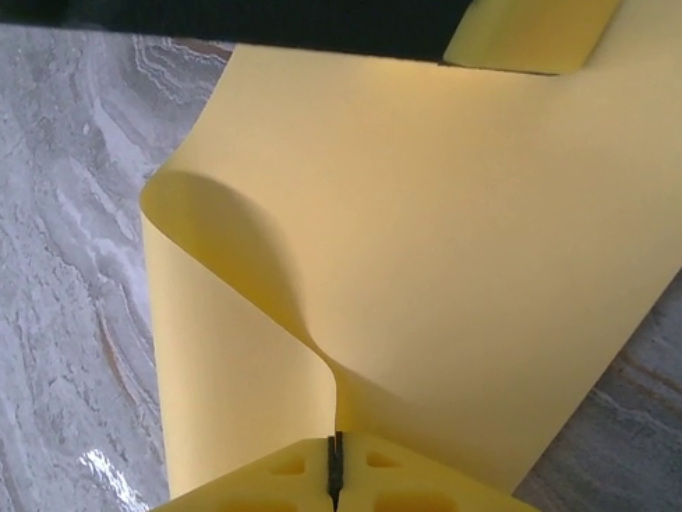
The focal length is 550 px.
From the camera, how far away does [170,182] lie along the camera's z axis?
12.2cm

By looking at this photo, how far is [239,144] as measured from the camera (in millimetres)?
116

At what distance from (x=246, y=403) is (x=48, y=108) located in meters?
0.103

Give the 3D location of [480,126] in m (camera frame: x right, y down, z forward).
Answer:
(0.023, -0.022, 0.092)

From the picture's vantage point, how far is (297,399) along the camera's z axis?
106 mm

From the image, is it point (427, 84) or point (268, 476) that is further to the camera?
point (427, 84)

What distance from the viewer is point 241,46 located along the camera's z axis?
11.7cm

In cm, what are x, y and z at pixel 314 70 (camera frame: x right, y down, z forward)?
(-0.5, -3.7, 10.8)

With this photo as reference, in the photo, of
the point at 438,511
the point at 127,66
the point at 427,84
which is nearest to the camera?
the point at 438,511

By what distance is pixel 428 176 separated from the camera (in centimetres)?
9.7

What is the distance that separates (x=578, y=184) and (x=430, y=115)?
2.8 cm

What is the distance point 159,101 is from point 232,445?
0.265ft

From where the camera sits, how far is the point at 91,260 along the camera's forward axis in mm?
138

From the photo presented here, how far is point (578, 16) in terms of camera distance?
70 mm

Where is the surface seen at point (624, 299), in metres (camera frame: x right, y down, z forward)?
(0.042, 0.006, 0.082)

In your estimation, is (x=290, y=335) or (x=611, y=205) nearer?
(x=611, y=205)

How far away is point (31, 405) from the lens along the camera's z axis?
14.8cm

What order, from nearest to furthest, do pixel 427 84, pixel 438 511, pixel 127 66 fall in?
pixel 438 511 < pixel 427 84 < pixel 127 66

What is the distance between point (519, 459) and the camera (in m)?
0.087

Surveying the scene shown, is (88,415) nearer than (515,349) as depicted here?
No

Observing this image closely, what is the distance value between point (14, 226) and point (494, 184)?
0.136m

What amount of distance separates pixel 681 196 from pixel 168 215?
0.315ft

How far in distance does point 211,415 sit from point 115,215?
57mm
